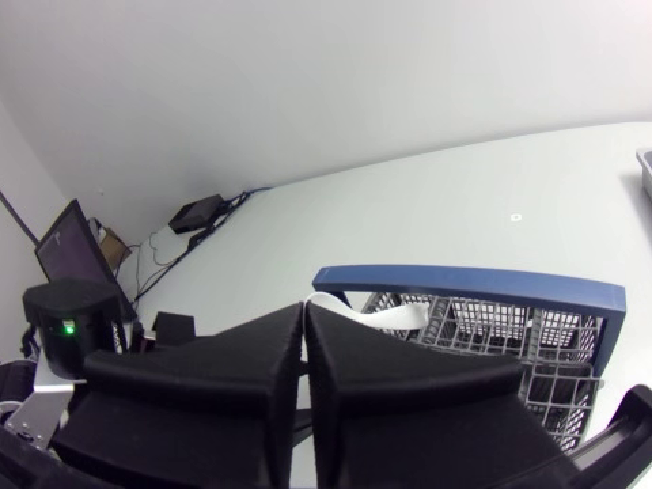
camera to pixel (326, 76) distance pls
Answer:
0.634 meters
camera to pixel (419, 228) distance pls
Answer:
0.518 meters
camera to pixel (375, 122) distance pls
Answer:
0.687 meters
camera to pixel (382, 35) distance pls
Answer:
0.523 meters
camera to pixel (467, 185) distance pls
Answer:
0.535 meters
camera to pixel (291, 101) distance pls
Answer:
0.709 meters
